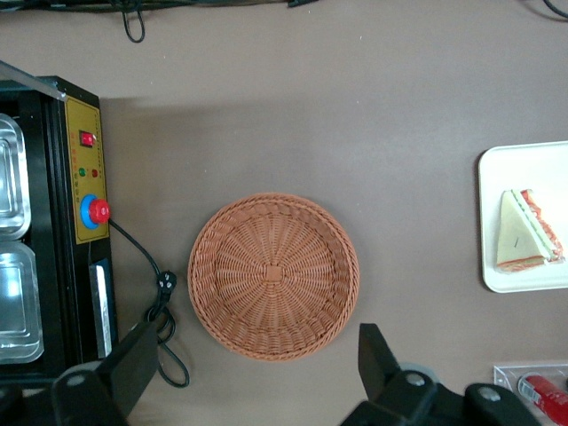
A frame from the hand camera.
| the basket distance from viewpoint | 62 cm |
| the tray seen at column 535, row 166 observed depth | 62 cm |
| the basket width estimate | 29 cm |
